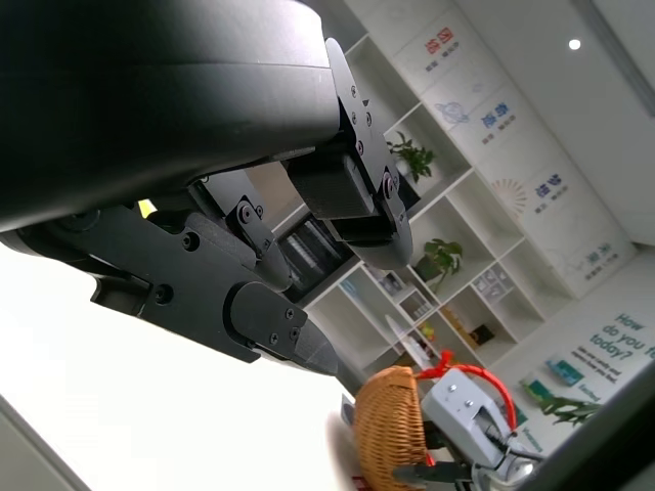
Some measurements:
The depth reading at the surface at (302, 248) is 12.0 ft.
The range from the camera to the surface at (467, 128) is 11.0 ft.
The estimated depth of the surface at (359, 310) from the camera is 12.1 ft.
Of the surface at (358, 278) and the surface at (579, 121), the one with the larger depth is the surface at (358, 278).
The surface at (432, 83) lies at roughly 10.8 ft from the camera.
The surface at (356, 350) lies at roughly 12.5 ft from the camera.
